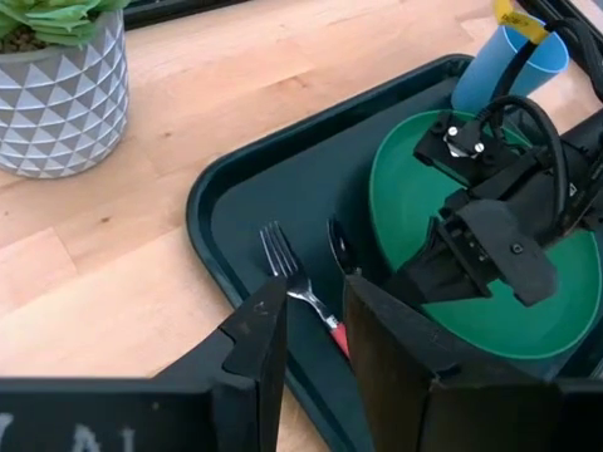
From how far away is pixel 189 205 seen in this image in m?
0.319

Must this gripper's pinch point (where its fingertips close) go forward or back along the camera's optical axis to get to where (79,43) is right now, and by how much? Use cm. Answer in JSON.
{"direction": "forward", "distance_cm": 10.7}

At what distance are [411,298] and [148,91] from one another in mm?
293

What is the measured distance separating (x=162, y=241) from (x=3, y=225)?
0.115 metres

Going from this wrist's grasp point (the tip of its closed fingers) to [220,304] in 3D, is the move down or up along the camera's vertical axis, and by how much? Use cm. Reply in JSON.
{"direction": "down", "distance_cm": 4.2}

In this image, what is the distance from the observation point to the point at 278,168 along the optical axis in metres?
0.383

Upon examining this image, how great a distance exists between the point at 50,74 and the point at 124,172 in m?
0.119

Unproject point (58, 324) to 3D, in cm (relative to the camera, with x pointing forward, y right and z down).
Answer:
(27.3, -17.0, 6.9)

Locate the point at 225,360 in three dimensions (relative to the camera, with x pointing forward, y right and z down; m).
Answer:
(0.062, -0.012, 0.021)

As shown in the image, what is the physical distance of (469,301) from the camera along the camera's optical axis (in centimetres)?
37.9

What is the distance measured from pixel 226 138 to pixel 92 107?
0.133 meters

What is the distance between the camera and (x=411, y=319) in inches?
3.16

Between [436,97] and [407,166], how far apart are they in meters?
0.129

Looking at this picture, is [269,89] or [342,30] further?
[342,30]

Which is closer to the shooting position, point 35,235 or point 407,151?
point 35,235

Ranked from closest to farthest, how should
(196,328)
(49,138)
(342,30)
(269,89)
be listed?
(49,138), (196,328), (269,89), (342,30)

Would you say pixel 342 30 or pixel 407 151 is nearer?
pixel 407 151

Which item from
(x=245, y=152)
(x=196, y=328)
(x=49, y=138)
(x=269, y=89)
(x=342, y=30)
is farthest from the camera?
(x=342, y=30)

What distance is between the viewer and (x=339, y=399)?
318 mm

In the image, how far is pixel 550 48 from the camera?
1.436 feet

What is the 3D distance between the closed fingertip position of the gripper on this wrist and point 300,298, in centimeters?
23.2

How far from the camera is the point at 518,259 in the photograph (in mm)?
199

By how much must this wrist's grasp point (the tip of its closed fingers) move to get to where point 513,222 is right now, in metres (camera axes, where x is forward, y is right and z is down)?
(0.091, 0.098, -0.022)

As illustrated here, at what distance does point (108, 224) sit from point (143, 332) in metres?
0.090

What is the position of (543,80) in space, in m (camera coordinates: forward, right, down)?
(0.415, 0.239, -0.144)

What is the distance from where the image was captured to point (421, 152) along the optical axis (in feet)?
0.893

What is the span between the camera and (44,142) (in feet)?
0.864
